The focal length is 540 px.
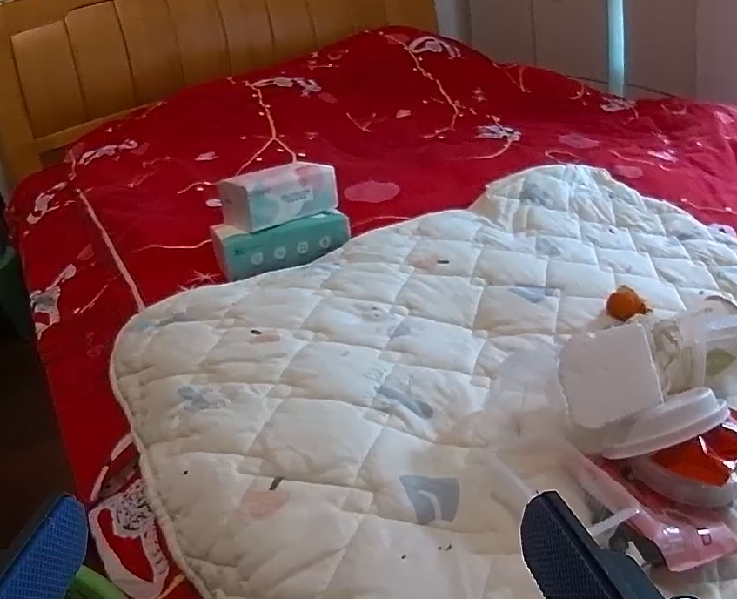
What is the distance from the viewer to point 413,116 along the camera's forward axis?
54.00 inches

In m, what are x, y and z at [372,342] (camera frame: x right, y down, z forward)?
(0.004, 0.036, 0.449)

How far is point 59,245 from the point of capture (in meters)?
0.917

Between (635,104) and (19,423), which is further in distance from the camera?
(635,104)

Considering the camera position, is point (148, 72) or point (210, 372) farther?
point (148, 72)

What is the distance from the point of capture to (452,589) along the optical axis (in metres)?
0.241

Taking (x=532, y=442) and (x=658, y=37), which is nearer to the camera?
(x=532, y=442)

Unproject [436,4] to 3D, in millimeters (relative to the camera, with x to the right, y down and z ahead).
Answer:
(338, -1338, 2174)

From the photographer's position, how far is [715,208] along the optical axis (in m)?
0.744

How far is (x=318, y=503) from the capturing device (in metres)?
0.292

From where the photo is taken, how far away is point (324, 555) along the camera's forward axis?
262mm

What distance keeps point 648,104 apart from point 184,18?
4.732ft

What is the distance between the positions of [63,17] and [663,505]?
71.07 inches

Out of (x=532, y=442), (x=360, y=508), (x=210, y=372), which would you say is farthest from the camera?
(x=210, y=372)

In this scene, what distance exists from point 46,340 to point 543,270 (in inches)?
25.89

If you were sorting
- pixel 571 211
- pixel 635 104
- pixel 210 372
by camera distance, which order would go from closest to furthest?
pixel 210 372, pixel 571 211, pixel 635 104

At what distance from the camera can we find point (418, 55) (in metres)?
1.665

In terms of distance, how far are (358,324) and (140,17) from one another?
59.67 inches

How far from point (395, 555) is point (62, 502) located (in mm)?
205

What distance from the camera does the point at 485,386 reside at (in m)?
0.400

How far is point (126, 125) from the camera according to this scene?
1359mm

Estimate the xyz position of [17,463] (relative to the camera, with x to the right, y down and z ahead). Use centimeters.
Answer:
(-82.0, 37.7, 102.5)

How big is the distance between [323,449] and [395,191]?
546 mm
